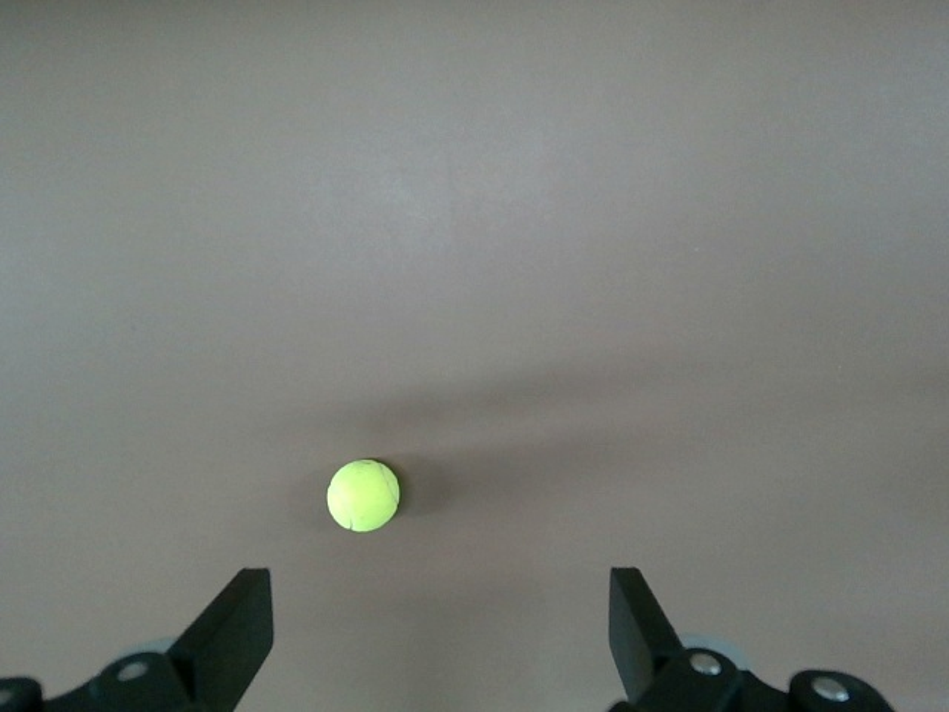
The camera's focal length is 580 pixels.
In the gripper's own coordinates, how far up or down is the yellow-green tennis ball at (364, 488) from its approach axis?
Down by 8.4 centimeters
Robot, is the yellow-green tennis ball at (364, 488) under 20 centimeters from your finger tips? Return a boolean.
False
